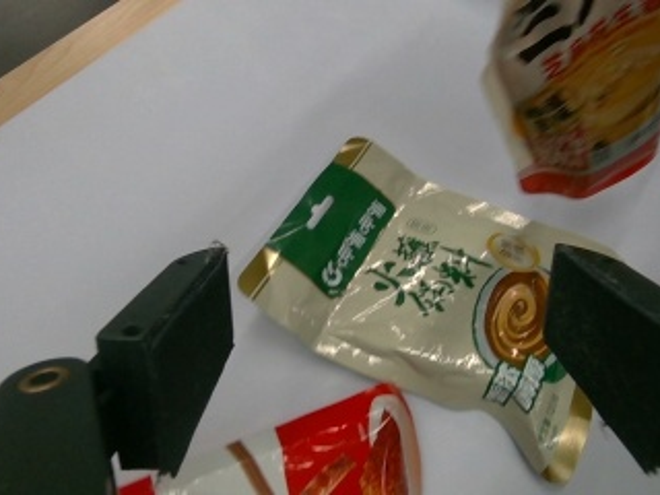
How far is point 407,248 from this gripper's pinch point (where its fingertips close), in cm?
14.1

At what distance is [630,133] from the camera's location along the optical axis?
17.6 cm

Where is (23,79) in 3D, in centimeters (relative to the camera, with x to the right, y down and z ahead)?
(-26.7, -14.7, 39.6)

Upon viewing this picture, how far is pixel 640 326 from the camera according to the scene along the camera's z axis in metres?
0.071

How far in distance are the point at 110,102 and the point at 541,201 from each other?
314mm

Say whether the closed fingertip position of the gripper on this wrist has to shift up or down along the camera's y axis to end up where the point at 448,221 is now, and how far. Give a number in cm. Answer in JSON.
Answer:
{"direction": "up", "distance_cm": 2.3}

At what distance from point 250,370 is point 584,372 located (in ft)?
0.574

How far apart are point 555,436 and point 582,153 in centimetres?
12.2

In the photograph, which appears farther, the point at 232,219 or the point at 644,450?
the point at 232,219

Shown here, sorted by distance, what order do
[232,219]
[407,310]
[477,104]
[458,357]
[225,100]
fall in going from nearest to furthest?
[458,357], [407,310], [232,219], [477,104], [225,100]

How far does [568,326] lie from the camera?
9.0 centimetres

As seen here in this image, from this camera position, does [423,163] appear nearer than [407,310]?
No

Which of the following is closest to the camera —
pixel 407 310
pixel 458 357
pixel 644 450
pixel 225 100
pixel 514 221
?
pixel 644 450

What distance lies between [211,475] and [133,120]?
252 mm

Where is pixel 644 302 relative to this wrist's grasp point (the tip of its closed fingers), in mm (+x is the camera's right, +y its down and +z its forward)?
(40, 2, -41)

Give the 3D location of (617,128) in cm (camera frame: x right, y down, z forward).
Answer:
(11.5, -4.7, 17.4)

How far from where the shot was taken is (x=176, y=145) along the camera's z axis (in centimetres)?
31.4

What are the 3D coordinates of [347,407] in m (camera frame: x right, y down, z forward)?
(0.008, 0.071, 0.200)

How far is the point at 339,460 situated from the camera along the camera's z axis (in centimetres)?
18.6

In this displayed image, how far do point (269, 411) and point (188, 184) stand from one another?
0.156m

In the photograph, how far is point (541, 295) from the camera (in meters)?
0.221

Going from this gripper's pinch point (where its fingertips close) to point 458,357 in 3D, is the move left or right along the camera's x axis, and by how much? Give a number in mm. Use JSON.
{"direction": "right", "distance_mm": 47}

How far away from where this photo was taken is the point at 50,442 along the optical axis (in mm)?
53

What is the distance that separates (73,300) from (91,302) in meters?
0.012

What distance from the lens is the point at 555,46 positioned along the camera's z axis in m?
0.156

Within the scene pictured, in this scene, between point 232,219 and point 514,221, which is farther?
point 232,219

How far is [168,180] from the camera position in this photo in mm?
299
